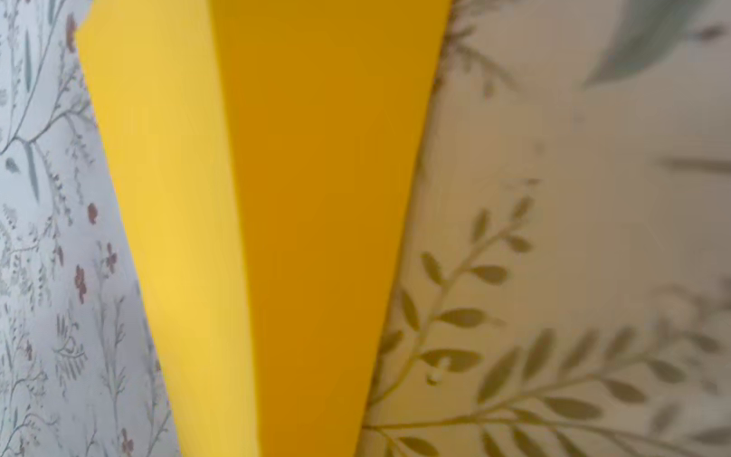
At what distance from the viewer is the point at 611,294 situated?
96 millimetres

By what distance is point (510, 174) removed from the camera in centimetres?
10.7

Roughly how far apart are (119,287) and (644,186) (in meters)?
0.202

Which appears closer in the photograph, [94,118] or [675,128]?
[675,128]

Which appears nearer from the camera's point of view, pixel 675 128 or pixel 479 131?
pixel 675 128

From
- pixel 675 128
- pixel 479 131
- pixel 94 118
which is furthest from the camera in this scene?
pixel 94 118

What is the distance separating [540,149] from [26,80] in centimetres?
31.0

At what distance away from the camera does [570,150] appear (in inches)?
3.95

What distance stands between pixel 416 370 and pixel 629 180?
0.050m

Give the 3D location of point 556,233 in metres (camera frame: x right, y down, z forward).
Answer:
(0.029, 0.002, 0.102)

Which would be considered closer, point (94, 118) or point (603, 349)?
point (603, 349)

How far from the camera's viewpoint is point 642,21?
3.66 inches

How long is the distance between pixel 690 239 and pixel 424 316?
47 millimetres

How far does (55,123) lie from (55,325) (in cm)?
10.3

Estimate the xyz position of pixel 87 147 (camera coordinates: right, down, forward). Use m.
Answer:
(-0.121, -0.033, 0.254)

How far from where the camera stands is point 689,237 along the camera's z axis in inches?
3.48

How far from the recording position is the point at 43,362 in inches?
13.11

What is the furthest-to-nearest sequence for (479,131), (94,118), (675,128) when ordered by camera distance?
(94,118)
(479,131)
(675,128)

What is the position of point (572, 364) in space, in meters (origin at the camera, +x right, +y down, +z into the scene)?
(0.031, 0.020, 0.100)

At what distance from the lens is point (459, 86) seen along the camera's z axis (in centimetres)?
11.5

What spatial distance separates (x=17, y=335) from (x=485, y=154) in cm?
38.0

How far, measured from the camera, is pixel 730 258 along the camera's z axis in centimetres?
8.5

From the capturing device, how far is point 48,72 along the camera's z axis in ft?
0.945
